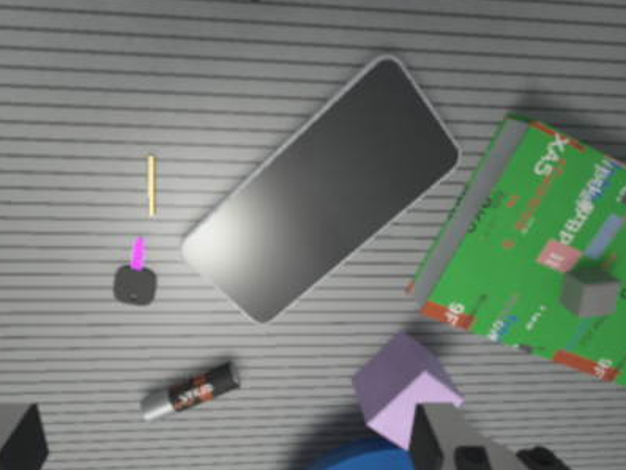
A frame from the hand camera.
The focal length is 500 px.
Q: wrist cam: the driver bit located at (x=152, y=185) above or below the jaws' center line, how far
I need it in mm. Return JSON. Use signs: + is down.
A: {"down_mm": -22}
Q: The book located at (x=570, y=224): still ahead of the fingertips after they advance 100 millimeters in the direction they face? Return JSON.
A: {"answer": true}
Q: What lateral correction lines the TCP up with the key located at (x=136, y=279) (mm)? Return JSON. Use signs: + is right.
A: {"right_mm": -70}
Q: Give the lateral move that would center the gripper on the block located at (x=401, y=387). I need it in mm. Return JSON. Use signs: + is right.
A: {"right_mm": 87}
